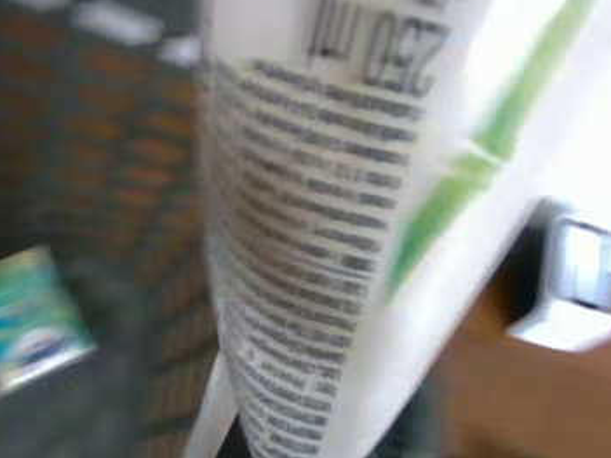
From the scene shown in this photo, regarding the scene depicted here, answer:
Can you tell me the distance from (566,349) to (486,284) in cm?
11.4

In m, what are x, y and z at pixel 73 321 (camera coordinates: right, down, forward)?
(-0.149, 0.059, 0.362)

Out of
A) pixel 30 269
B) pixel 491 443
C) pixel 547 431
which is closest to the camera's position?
pixel 30 269

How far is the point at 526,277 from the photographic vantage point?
596 mm

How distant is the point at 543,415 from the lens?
55.3 centimetres

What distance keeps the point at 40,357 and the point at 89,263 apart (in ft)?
0.223

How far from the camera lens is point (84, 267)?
0.378 metres

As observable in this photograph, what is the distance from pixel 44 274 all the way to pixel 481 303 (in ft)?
1.348

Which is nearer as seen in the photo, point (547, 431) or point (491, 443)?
point (491, 443)

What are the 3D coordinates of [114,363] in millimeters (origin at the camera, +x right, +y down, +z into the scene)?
(-123, 86, 363)

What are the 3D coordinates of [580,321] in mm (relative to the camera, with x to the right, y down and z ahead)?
(267, 90, 547)

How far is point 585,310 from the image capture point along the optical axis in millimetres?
545

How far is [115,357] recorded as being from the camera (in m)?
0.365

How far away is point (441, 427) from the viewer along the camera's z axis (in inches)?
19.45

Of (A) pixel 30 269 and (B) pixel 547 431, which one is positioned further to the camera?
(B) pixel 547 431

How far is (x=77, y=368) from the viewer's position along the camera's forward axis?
35.2 cm

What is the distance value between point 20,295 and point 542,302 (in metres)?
0.463

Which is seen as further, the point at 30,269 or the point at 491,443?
the point at 491,443

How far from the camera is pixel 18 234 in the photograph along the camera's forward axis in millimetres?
365

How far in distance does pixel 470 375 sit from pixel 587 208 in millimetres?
238

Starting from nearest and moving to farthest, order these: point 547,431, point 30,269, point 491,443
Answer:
point 30,269 < point 491,443 < point 547,431

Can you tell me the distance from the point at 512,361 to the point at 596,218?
199 mm

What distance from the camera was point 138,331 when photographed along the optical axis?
37.9cm
